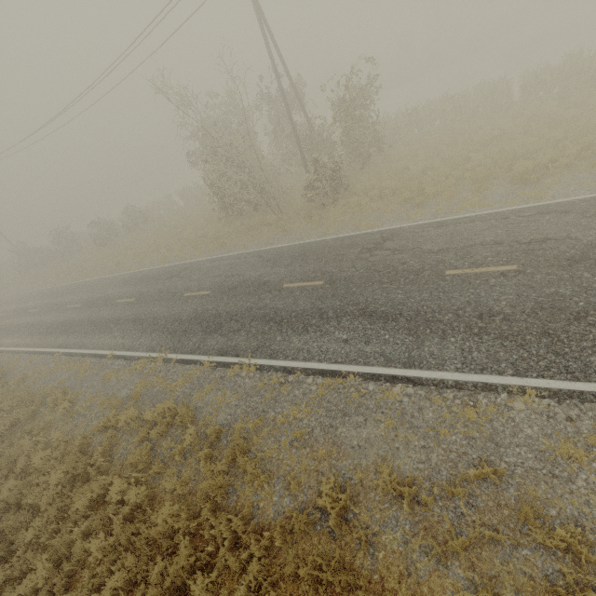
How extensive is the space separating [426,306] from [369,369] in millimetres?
2484

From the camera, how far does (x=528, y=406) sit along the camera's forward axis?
18.8ft

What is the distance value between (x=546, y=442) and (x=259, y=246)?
46.9 ft

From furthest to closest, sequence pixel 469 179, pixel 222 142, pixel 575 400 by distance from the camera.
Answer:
pixel 222 142 → pixel 469 179 → pixel 575 400

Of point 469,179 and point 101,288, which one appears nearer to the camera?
point 469,179

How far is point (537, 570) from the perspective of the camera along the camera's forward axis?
4.18 meters

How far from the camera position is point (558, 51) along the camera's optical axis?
25906 millimetres

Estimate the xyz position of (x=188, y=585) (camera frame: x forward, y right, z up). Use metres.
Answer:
(5.45, -2.00, -5.26)

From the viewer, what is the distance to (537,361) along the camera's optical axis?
242 inches

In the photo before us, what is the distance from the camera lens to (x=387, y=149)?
835 inches

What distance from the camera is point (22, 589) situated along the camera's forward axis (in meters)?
6.52

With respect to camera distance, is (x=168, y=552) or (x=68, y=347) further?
(x=68, y=347)

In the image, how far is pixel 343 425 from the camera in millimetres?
6875

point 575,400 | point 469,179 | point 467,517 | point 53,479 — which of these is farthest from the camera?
point 469,179

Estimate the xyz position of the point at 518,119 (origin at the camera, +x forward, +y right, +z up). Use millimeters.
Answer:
(16172, 11952, 9678)

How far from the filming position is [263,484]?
6527mm

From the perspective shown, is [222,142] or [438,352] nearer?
[438,352]

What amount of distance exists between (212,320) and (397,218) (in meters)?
9.16

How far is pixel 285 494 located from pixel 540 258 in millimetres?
8781

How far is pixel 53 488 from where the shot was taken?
8.75 meters

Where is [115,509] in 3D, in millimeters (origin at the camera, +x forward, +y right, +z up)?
(7375, -4529, -5243)
